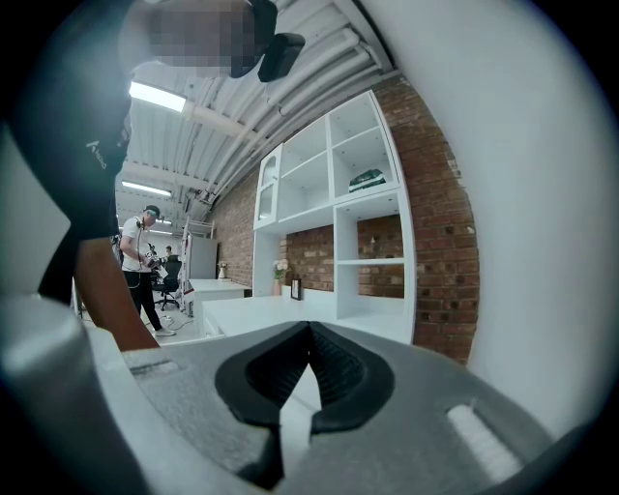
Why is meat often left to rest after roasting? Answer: So it keeps more of its juices.
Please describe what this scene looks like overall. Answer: This is a bright indoor workspace with brick walls, a white ceiling with exposed pipes, and strip lights. A tall white desk with shelves stands in the middle, and a gripper fills the bottom of the view. Someone is close to the camera on the left, and other people are farther back in the room.
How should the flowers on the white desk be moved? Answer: Gently, keeping them upright.
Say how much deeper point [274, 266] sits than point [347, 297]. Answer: 0.562m
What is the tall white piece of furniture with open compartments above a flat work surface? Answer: It is a desk with a shelving unit built above it.
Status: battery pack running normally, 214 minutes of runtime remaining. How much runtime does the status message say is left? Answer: The status message says 214 minutes of runtime are left.
